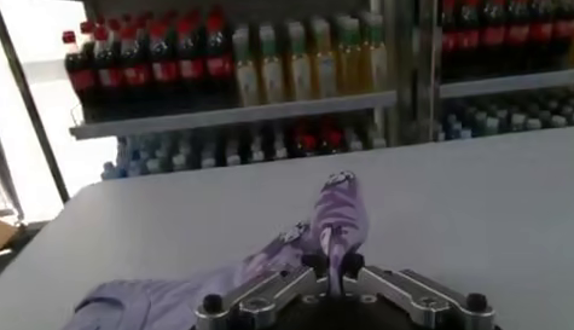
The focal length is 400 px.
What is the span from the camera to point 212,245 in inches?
16.83

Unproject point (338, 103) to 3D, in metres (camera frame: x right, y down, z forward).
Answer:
(0.143, -0.168, 1.086)

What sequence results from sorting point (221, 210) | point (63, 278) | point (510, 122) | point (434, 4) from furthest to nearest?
point (510, 122)
point (434, 4)
point (221, 210)
point (63, 278)

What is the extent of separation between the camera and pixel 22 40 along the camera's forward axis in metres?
1.55

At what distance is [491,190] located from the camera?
0.46 metres

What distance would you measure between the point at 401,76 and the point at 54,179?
938mm

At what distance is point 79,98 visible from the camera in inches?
42.81

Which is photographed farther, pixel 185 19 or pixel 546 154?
pixel 185 19

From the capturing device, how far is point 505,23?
1058mm

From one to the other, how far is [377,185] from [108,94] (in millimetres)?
848

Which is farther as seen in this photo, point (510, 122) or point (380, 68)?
point (510, 122)

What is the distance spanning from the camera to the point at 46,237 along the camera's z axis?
47.7cm

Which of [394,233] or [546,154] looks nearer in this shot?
[394,233]

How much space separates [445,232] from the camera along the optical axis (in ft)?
1.32

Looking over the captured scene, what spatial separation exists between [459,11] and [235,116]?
67.2 cm

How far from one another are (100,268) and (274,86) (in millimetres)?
757

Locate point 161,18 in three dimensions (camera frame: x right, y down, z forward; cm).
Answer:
(-35.7, -41.7, 115.2)

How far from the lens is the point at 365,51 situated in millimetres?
1072

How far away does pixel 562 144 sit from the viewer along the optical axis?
54.0 centimetres

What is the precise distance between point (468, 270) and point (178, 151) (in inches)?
40.40

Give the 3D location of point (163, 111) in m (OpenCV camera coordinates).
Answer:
(-0.332, -0.144, 1.098)

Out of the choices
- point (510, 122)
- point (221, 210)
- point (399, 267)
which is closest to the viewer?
point (399, 267)

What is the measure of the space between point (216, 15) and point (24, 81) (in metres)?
0.52
